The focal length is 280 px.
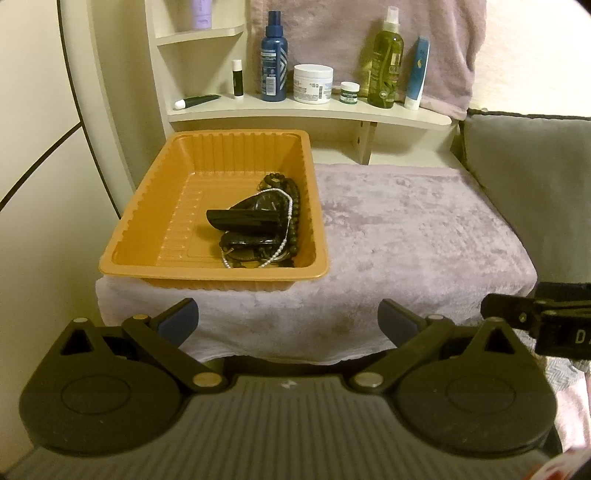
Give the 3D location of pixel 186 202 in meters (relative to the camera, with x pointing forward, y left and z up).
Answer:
(0.365, 0.144, 0.045)

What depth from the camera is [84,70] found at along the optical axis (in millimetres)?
326

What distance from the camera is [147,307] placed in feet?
0.915

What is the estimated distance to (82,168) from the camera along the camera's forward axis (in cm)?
42.2

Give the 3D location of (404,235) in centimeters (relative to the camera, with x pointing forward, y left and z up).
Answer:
(33.3, -14.8, -0.1)

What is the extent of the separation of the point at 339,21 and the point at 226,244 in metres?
0.385

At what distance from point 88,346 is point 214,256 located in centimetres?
23.4

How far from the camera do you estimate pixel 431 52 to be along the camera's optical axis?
0.359m

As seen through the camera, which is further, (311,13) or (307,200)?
(311,13)

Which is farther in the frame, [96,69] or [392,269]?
[96,69]

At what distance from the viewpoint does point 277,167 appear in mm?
414

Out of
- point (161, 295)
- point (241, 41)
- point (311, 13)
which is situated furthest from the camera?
point (241, 41)

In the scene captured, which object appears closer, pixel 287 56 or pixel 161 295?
pixel 161 295

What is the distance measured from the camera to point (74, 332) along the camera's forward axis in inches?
2.65

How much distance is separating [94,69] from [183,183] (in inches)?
11.72

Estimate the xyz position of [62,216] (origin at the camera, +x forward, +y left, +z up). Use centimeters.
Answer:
(37.4, 41.4, 3.3)

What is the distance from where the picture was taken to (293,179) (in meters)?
0.370

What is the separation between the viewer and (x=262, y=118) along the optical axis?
0.457m

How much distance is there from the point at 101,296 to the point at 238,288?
0.190 meters

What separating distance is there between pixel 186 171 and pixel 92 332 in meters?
0.365

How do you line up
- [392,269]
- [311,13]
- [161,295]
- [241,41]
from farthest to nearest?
[241,41], [311,13], [392,269], [161,295]

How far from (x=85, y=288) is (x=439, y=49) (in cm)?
82.5

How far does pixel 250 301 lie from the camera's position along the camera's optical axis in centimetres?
27.0
